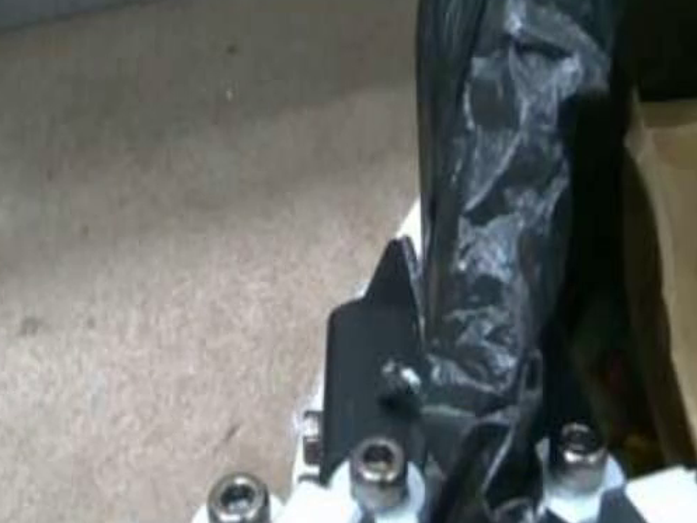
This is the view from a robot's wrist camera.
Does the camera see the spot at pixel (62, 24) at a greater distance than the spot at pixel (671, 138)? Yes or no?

yes

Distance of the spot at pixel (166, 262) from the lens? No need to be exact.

52 cm

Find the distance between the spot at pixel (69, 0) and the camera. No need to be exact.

64 cm

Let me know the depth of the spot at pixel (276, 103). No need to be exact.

59 cm

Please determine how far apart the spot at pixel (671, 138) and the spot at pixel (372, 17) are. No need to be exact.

46 cm

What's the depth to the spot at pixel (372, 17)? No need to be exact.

62 cm

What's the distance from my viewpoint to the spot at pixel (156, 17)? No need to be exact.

64 cm

